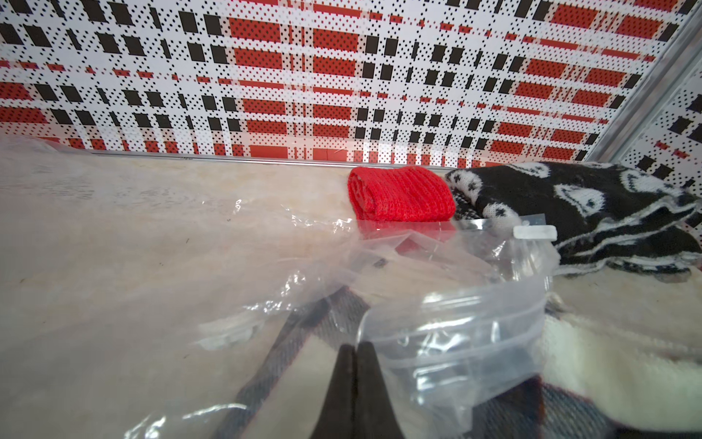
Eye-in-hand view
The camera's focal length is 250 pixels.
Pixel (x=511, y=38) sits 393 millimeters from the camera.
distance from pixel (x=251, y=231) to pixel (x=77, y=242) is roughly 175 millimeters
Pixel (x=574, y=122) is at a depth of 486 millimeters.
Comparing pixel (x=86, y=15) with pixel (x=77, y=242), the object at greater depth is pixel (x=86, y=15).
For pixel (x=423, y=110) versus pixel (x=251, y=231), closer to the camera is pixel (x=251, y=231).
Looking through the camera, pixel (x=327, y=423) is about 62 millimeters away.
